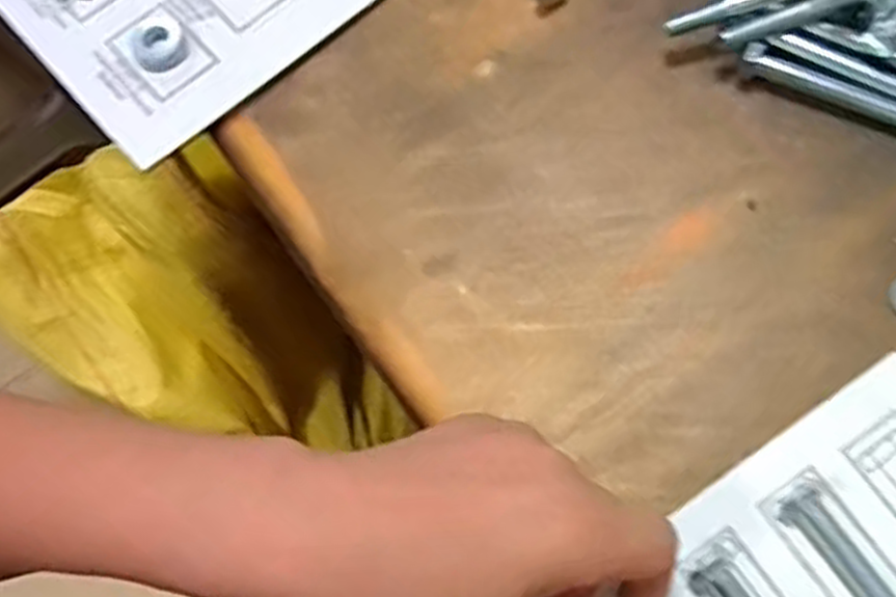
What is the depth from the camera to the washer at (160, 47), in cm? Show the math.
Opposite edges: (160, 14), (160, 73)
True size across the line of sight ≈ 2.8 cm
Apparent size = 73 − 14 = 59 px
Focal length ≈ 830 px
Depth = focal length × true size / apparent size = 830 × 2.8 / 59 = 39.4 cm
